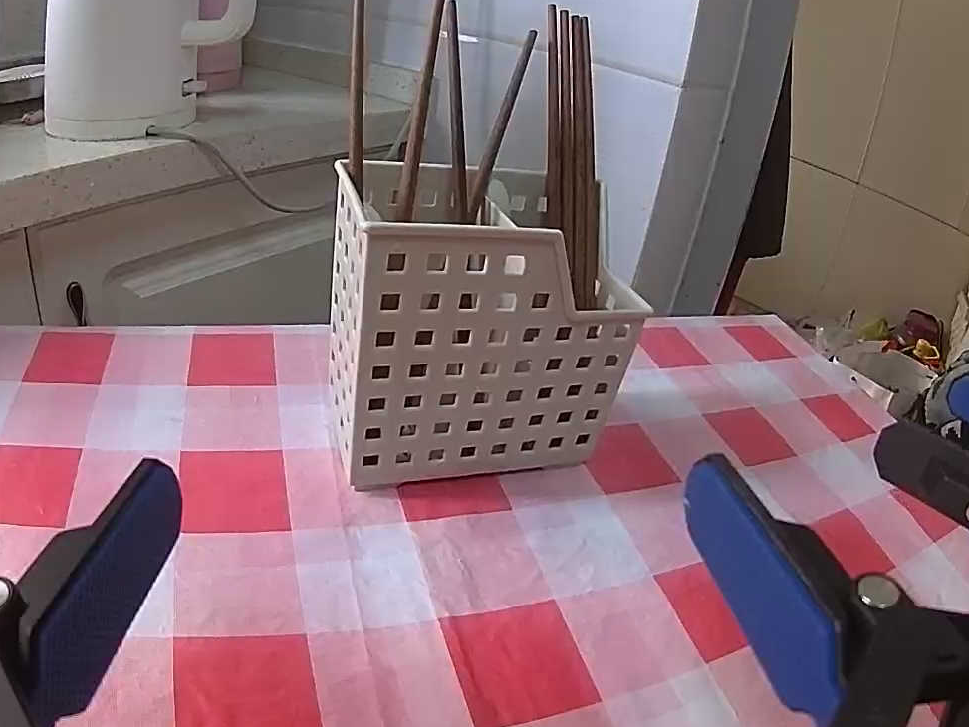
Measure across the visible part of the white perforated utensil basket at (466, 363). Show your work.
True size ≈ 15.8 cm
Edge pixels: (485, 472), (496, 173)
Size in the image = √((496 − 485)² + (472 − 173)²) = 299 px
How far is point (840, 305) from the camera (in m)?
1.991
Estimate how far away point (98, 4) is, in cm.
41.2
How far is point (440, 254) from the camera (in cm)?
24.5
